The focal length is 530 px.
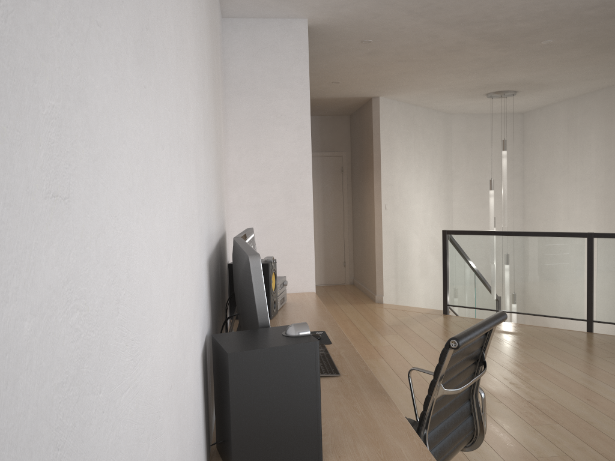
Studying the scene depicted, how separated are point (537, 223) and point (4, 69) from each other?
9001 mm

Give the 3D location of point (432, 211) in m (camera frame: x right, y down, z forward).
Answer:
(1.91, -0.29, 8.14)

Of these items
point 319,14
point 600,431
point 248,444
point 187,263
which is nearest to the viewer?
point 187,263

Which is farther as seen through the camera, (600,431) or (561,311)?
(561,311)

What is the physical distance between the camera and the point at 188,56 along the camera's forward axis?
50.6 inches

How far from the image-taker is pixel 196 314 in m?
1.23

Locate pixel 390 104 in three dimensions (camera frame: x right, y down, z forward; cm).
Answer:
(110, -167, 707)

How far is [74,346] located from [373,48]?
4.57 m

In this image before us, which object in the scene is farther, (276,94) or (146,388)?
(276,94)

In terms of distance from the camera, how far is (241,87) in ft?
12.3

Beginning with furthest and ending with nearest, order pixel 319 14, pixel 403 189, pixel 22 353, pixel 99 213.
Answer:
pixel 403 189 > pixel 319 14 > pixel 99 213 > pixel 22 353

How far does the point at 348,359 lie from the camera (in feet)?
7.44

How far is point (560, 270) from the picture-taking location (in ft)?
18.0

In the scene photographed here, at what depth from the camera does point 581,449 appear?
295cm

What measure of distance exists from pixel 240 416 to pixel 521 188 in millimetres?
8471

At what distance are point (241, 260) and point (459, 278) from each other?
16.0ft

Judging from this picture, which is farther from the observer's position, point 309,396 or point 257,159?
point 257,159

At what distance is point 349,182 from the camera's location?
8501 millimetres

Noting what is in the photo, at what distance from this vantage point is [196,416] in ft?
3.78

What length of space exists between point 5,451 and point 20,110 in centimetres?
18

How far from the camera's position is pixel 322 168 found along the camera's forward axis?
844 centimetres

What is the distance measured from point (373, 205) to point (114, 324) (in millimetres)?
6662

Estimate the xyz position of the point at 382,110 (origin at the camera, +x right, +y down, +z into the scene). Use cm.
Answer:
(98, -156, 693)
